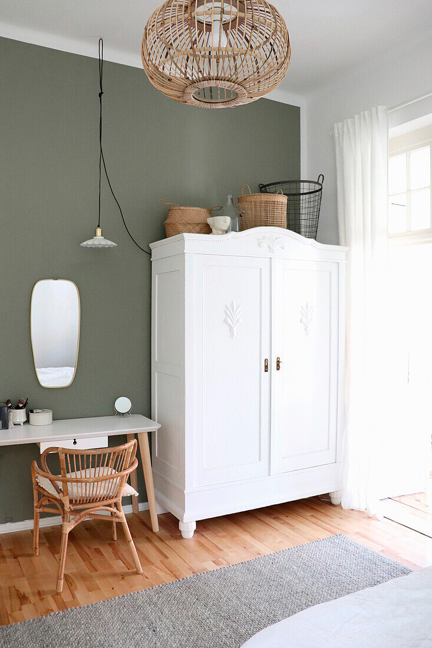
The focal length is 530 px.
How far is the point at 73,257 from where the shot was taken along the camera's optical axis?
3.43 meters

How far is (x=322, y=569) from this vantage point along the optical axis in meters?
2.75

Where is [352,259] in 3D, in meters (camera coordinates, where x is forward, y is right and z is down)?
(3.67, 0.95, -0.45)

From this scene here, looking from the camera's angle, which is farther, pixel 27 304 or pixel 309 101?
pixel 309 101

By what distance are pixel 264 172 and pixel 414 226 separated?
1218 millimetres

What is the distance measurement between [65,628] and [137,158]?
9.15 ft

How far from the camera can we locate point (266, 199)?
3.54 meters

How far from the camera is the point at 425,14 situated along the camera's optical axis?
3082 millimetres

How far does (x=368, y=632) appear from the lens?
1221mm

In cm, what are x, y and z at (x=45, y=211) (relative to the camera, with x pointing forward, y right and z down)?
(334, -108, -71)

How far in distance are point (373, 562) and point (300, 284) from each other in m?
1.72

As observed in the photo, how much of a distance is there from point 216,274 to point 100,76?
1549mm

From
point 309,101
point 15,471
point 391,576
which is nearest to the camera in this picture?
point 391,576

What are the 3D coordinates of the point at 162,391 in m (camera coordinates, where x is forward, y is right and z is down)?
(3.50, -0.36, 0.45)

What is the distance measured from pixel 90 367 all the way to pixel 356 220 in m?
2.05

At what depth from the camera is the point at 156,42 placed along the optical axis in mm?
1797

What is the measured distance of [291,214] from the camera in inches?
159

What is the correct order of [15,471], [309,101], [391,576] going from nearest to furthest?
[391,576]
[15,471]
[309,101]

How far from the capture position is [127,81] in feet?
11.7

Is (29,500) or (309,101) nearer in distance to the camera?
(29,500)

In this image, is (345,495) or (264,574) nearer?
(264,574)

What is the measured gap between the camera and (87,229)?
3473 millimetres

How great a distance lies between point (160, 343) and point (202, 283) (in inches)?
22.8
